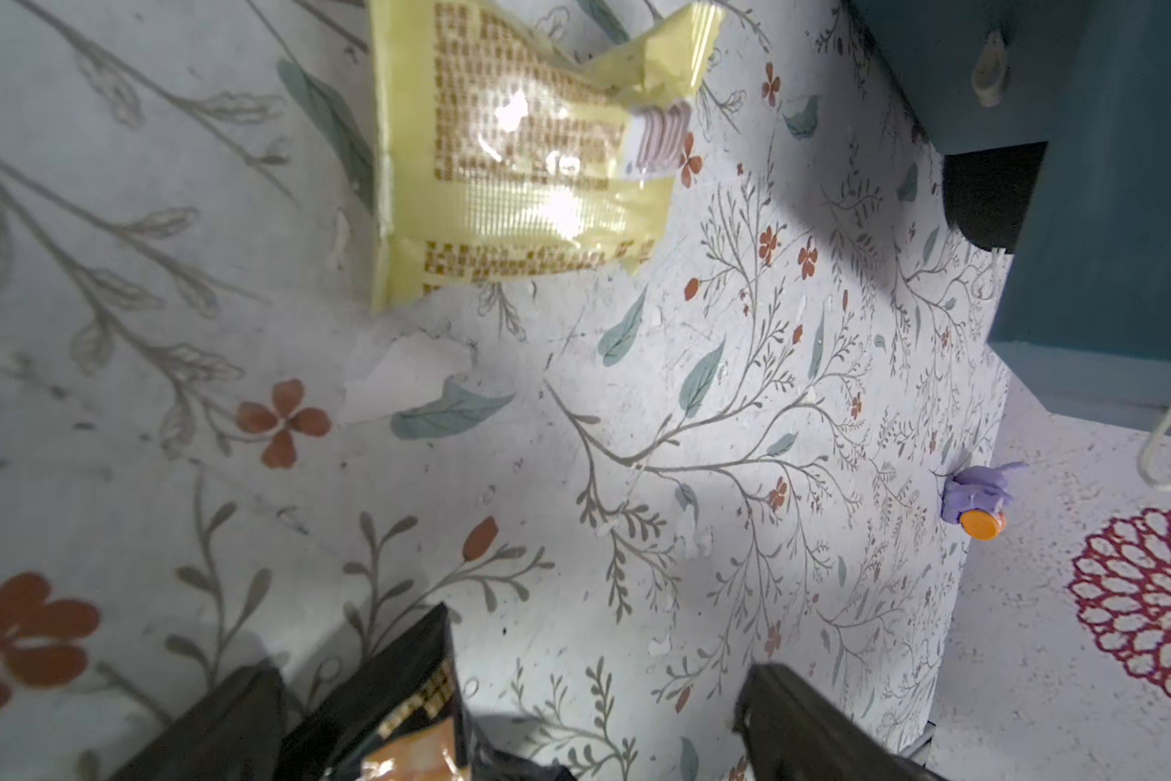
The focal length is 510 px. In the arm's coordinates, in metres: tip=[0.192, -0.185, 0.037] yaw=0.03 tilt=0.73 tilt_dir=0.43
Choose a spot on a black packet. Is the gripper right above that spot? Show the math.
Black packet: at (390, 742)
Spot straight below the gripper: (450, 622)
Error right in the image ≈ -0.020 m
Error up in the image ≈ -0.010 m
Image right, in the arm's axes = (cos(yaw), sin(yaw)) = (cos(0.03), sin(0.03)) = (1.000, 0.030)
Image up, in the arm's axes = (-sin(yaw), cos(yaw)) = (-0.030, 1.000)
Move = error right × image right + error up × image up = -0.020 × (1.000, 0.030) + (-0.010) × (-0.030, 1.000) = (-0.020, -0.011) m
Target = tip + move = (0.192, -0.185) + (-0.020, -0.011) = (0.172, -0.196) m
Length of the move = √((-0.020)² + (-0.011)²) = 0.023 m
Lined up (within 0.02 m)? 0.023 ≥ 0.02, so no
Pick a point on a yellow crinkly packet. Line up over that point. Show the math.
Yellow crinkly packet: at (528, 149)
Spot straight below the gripper: (450, 622)
Error right in the image ≈ 0.009 m
Error up in the image ≈ 0.091 m
Image right, in the arm's axes = (cos(yaw), sin(yaw)) = (cos(0.03), sin(0.03)) = (1.000, 0.030)
Image up, in the arm's axes = (-sin(yaw), cos(yaw)) = (-0.030, 1.000)
Move = error right × image right + error up × image up = 0.009 × (1.000, 0.030) + 0.091 × (-0.030, 1.000) = (0.006, 0.091) m
Target = tip + move = (0.192, -0.185) + (0.006, 0.091) = (0.198, -0.094) m
Length of the move = √(0.006² + 0.091²) = 0.091 m
Lined up to begin with (within 0.02 m)? 0.091 ≥ 0.02, so no
